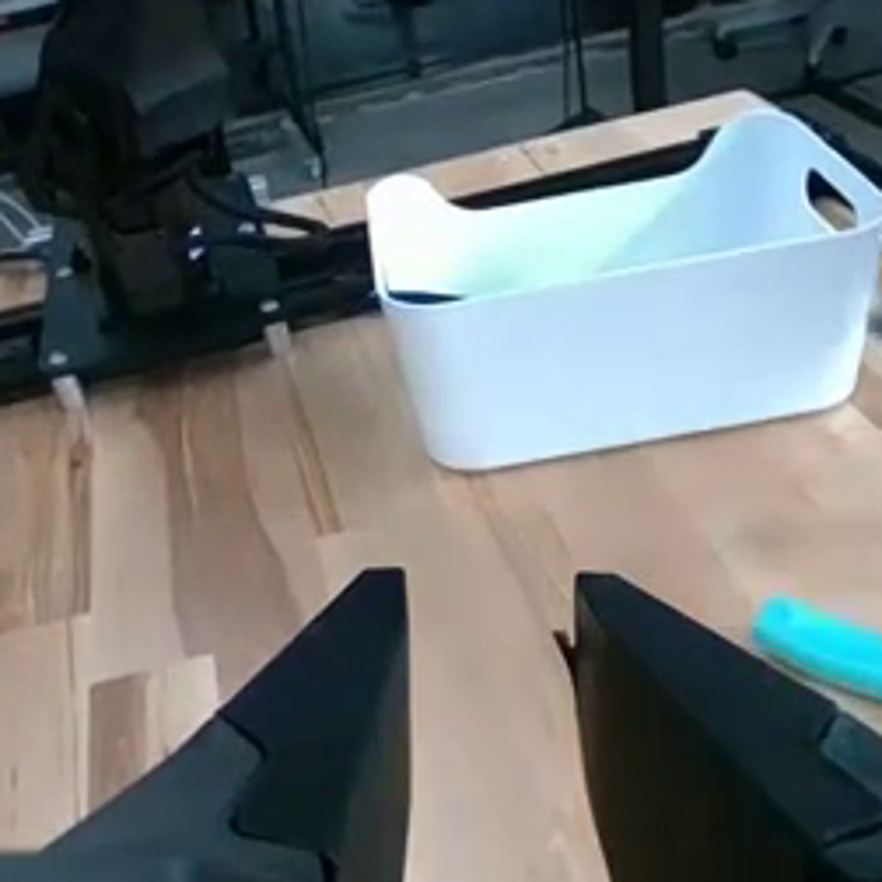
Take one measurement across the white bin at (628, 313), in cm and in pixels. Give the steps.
Physical span ≈ 18.1 cm
Edge pixels: (395, 332), (881, 244)
Span in pixels = √((881 − 395)² + (332 − 244)²) = 494 px
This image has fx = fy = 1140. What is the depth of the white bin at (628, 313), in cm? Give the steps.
Depth = focal length × physical span / span in pixels = 1140 × 18.1 / 494 = 41.8 cm
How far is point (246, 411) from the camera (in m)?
0.531
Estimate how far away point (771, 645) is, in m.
0.349
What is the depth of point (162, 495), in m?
0.485
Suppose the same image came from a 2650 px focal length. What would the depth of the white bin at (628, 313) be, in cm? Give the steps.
Depth = focal length × physical span / span in pixels = 2650 × 18.1 / 494 = 97.1 cm
